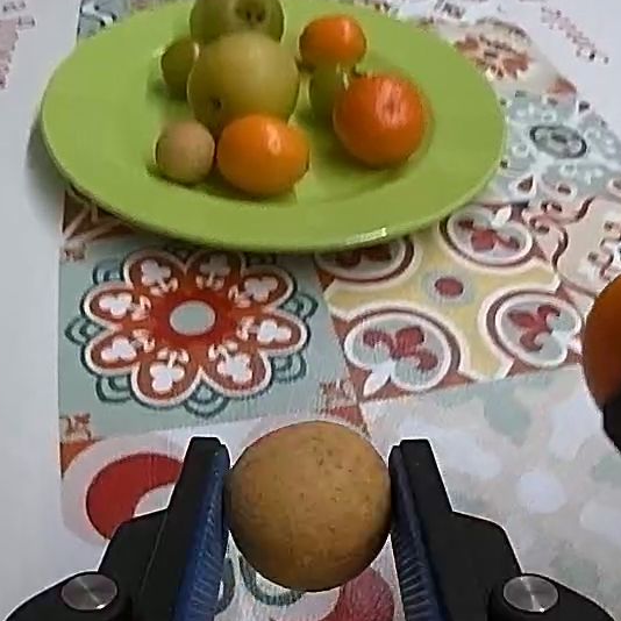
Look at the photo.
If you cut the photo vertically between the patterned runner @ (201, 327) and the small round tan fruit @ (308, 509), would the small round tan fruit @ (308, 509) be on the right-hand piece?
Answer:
yes
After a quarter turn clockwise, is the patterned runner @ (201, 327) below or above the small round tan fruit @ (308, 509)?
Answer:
above
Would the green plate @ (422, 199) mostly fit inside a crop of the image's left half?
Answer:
no
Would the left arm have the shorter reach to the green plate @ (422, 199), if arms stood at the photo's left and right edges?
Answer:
no
